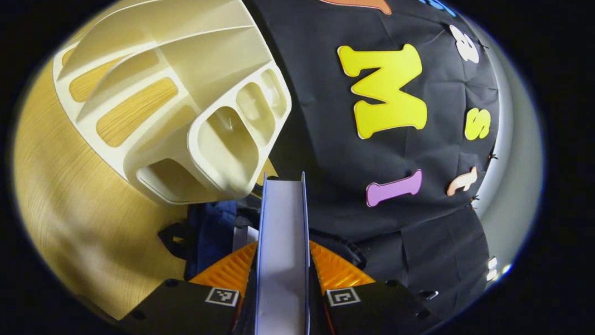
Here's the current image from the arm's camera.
1. What distance separates the pale lilac paperback book located at <282, 258> from the camera?
A: 10.5 centimetres B: 2.5 centimetres C: 4.0 centimetres D: 6.5 centimetres
A
2. What distance separates the cream plastic bookshelf located at <166, 91> from the camera?
A: 11.4 centimetres B: 21.0 centimetres C: 71.8 centimetres D: 38.8 centimetres
B
3. What distance separates point <200, 218> from the camera?
A: 31.5 centimetres B: 47.9 centimetres C: 73.1 centimetres D: 20.6 centimetres
D
4. What distance separates point <349, 274> from the camera?
A: 1.8 centimetres B: 8.6 centimetres C: 18.8 centimetres D: 3.9 centimetres
B
5. What distance separates point <210, 190> from the camera?
A: 15.4 centimetres B: 9.7 centimetres
A
6. What distance separates point <371, 282> from the camera?
A: 14.6 centimetres B: 6.9 centimetres C: 3.3 centimetres D: 1.5 centimetres
B
7. For this photo, is point <159, 123> or point <164, 265> closer to the camera?
A: point <164, 265> B: point <159, 123>
A
8. Quick one: depth of point <155, 236>?
A: 15.7 centimetres B: 10.0 centimetres
A
